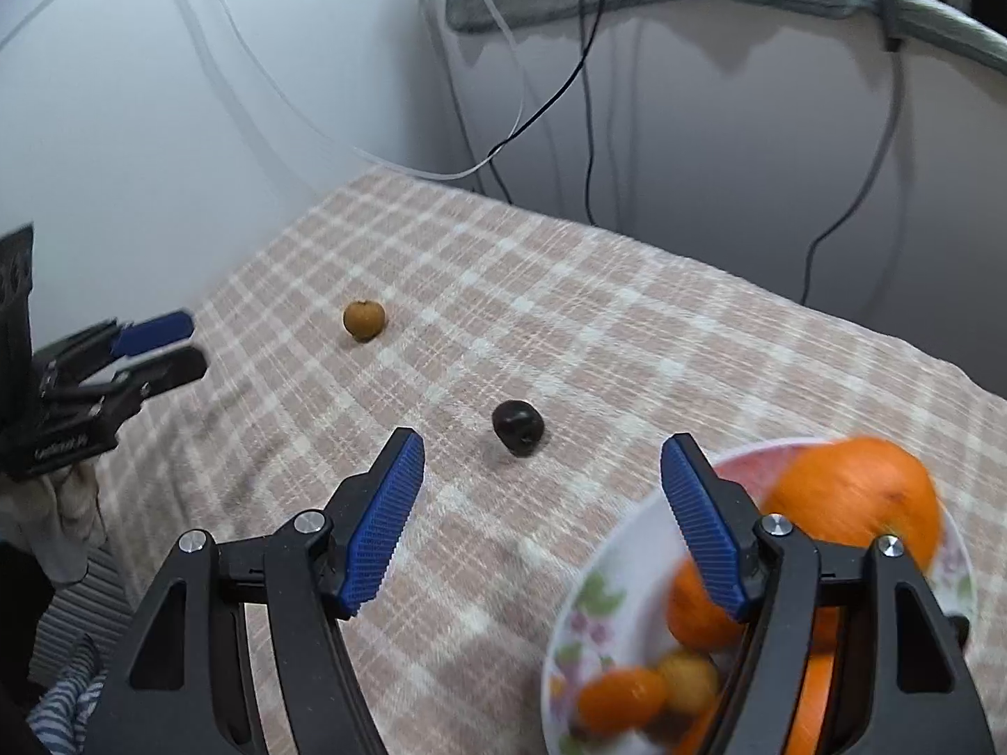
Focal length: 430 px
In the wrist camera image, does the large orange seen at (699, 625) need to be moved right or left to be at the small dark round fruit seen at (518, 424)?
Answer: left
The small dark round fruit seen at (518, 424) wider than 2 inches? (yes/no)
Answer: no
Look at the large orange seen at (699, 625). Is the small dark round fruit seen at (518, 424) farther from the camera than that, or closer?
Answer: farther
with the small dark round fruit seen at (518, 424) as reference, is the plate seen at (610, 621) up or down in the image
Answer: down
